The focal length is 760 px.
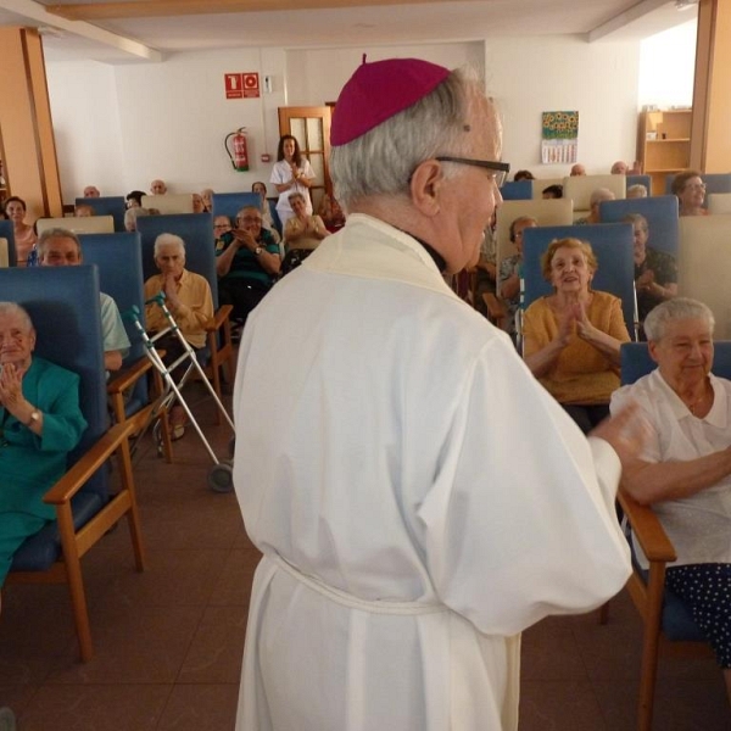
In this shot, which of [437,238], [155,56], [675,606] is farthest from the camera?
[155,56]

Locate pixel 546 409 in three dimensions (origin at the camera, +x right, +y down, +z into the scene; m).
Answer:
(0.19, 0.05, 0.79)

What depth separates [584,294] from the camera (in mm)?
2805

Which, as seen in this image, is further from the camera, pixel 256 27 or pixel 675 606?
pixel 256 27

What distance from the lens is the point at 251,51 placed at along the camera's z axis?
9.62m

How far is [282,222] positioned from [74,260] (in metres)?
4.22

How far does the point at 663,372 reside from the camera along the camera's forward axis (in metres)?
1.93

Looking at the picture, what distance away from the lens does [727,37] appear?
6383mm

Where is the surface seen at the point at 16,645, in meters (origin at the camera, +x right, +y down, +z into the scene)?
(-1.02, 0.82, 2.23)

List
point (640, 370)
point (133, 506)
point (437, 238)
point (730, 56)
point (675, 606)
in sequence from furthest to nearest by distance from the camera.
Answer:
point (730, 56) → point (133, 506) → point (640, 370) → point (675, 606) → point (437, 238)

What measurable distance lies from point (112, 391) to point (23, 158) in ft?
15.5

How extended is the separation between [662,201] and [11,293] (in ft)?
9.56

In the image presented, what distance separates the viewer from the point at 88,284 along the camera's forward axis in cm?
242

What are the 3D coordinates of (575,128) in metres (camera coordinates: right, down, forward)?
(2.73, -3.08, 9.89)

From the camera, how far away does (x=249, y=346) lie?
3.29 ft

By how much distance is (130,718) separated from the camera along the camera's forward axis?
6.32 feet

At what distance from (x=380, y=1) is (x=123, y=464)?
539 cm

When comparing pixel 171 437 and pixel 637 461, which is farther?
pixel 171 437

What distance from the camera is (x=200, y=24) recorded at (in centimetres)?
748

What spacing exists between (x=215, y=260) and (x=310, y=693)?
3.36 metres

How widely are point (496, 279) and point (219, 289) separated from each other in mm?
1785

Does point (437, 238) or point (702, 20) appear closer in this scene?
point (437, 238)

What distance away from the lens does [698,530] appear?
180 cm
